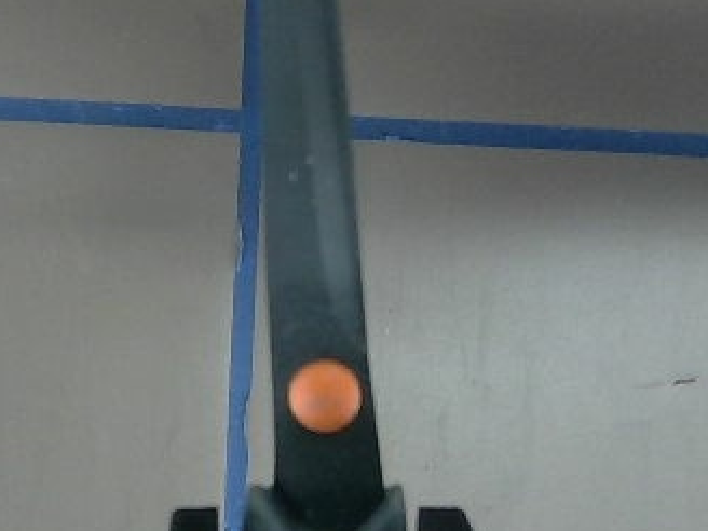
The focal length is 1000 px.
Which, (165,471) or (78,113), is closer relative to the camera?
(78,113)

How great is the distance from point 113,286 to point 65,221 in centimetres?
3.5

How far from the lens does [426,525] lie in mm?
154

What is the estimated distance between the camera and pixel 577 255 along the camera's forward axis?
1.448 ft

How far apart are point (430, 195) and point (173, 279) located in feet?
0.385

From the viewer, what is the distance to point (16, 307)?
0.434m

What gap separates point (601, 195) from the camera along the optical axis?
438mm

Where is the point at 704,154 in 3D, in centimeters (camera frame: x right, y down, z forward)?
(14.5, -4.6, 43.7)

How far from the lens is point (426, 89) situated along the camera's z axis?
0.427 meters

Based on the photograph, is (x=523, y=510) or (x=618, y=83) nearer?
(x=618, y=83)

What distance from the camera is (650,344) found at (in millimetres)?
449

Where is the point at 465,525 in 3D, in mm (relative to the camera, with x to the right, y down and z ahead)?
(17, 40, 155)

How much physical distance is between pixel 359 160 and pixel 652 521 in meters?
0.208

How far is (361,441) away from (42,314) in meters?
0.320

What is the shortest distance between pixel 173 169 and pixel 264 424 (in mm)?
121

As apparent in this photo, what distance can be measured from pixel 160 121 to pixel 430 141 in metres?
0.115

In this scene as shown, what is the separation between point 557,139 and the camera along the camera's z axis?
43.2 centimetres

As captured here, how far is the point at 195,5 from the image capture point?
417 mm

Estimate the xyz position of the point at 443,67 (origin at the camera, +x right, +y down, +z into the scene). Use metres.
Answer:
(0.037, -0.083, 0.426)

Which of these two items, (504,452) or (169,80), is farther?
(504,452)

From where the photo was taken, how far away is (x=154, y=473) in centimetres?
44.8
